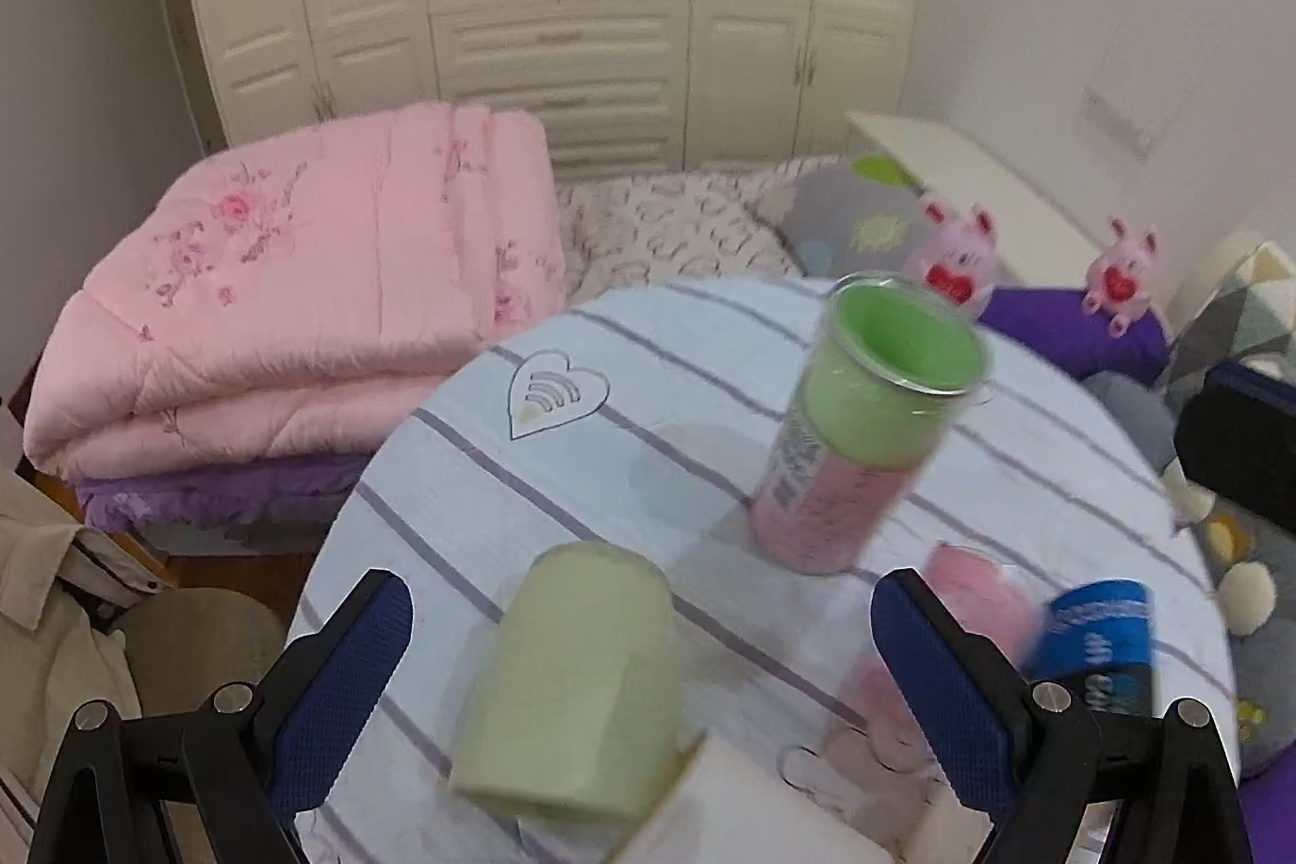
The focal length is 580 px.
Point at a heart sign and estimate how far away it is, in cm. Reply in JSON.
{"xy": [557, 395], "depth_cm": 34.7}
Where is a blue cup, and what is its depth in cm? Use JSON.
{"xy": [1094, 640], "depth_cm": 18.1}
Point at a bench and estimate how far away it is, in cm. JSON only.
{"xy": [482, 470], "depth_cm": 31.0}
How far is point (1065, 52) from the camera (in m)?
0.934
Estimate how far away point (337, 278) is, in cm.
73.3
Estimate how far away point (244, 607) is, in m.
0.518
